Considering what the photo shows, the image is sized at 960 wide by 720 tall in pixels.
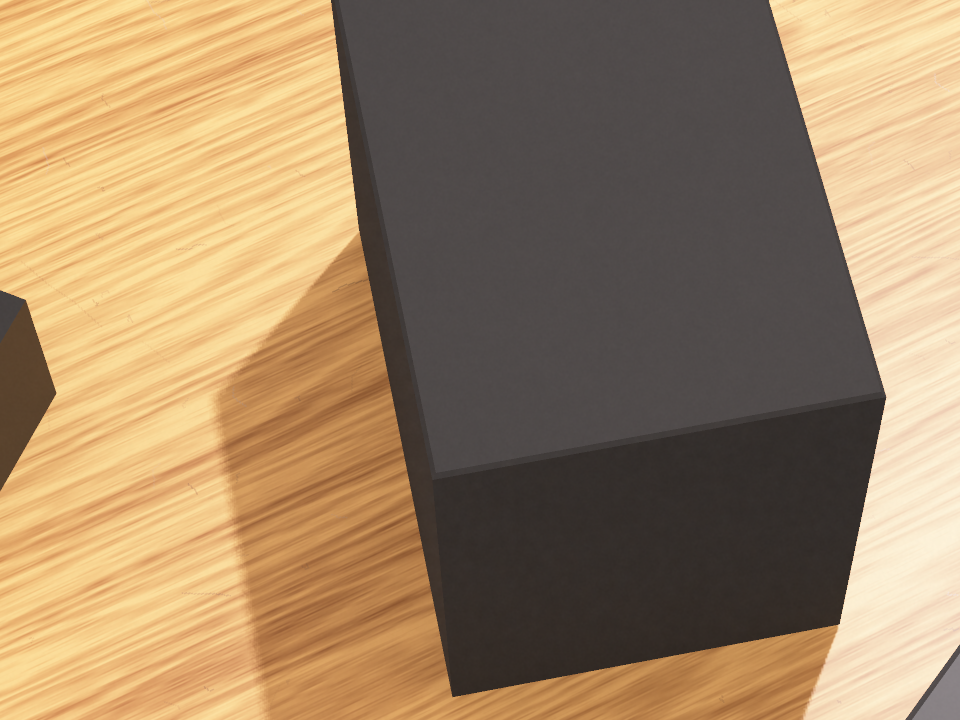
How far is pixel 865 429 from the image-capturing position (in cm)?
50.0

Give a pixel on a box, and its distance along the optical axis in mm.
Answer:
(608, 326), 498 mm

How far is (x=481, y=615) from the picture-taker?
1.765 ft

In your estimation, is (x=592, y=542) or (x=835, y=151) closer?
(x=592, y=542)

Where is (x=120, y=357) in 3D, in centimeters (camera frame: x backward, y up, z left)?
(-61.1, 0.1, 7.7)

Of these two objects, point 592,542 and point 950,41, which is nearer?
point 592,542

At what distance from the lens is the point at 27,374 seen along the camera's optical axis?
58.7 cm

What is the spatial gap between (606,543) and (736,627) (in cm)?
5.7

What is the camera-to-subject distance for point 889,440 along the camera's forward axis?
596mm

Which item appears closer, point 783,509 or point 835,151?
point 783,509

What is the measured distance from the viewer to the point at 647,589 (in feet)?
1.778

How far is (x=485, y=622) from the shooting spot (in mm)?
541

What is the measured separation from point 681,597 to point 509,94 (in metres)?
0.103

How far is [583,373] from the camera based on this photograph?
0.493 m

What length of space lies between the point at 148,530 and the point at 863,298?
0.526ft

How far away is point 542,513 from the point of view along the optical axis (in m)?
0.505

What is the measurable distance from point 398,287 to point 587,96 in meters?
0.052

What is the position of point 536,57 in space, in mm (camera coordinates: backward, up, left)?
(-526, 56, -10)
